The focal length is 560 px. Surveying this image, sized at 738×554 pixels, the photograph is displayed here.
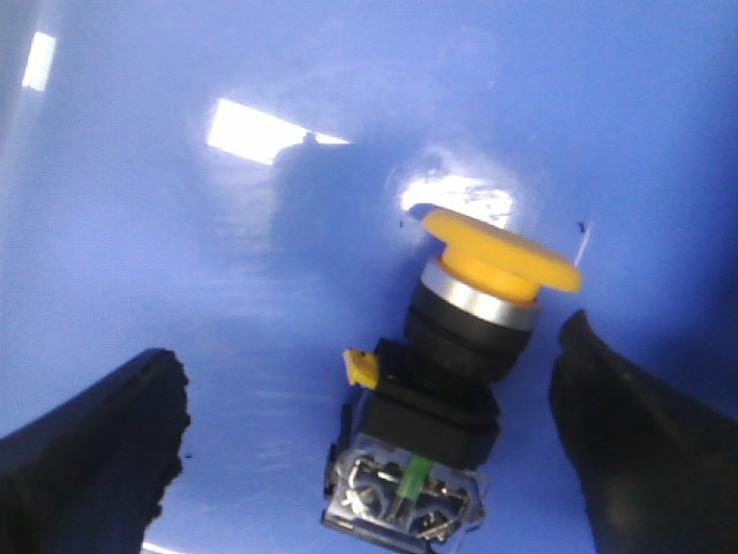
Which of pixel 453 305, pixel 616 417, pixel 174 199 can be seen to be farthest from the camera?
pixel 174 199

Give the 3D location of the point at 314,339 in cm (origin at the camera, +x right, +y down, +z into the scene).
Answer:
(-1.6, 2.5, 15.9)

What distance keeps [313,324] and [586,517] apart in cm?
9.8

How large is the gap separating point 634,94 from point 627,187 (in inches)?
0.97

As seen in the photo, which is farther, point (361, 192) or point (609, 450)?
point (361, 192)

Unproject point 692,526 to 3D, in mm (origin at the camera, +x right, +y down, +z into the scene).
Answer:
(43, 36, 75)

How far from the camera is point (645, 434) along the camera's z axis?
0.286ft

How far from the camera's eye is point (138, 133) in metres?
0.150

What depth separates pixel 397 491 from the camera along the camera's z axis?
0.138 metres

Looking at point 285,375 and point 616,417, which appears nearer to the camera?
point 616,417

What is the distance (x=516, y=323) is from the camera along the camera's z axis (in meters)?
0.130

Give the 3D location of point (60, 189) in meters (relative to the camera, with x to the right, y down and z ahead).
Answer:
(-0.082, -0.016, 0.151)

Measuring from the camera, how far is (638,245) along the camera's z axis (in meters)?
0.156

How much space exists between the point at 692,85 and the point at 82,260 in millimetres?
169

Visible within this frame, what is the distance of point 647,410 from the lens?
0.285ft

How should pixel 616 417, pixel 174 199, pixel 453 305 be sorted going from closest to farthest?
pixel 616 417, pixel 453 305, pixel 174 199

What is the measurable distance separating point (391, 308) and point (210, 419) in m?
0.060

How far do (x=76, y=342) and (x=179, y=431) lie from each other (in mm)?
59

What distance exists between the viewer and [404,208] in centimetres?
15.4

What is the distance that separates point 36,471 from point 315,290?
3.62 inches

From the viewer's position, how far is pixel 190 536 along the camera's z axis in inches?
6.55

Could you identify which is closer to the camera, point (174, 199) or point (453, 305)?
point (453, 305)

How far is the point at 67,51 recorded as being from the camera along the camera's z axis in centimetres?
14.7
